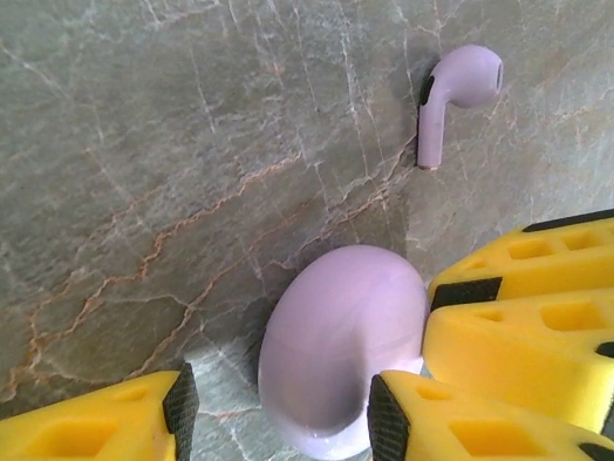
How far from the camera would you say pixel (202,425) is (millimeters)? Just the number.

99

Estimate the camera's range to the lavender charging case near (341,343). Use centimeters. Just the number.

9.2

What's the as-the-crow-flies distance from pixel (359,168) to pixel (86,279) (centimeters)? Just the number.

6.7

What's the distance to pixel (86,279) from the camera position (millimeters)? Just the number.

74

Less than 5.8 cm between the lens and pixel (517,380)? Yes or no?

no

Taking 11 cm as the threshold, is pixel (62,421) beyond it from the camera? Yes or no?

no

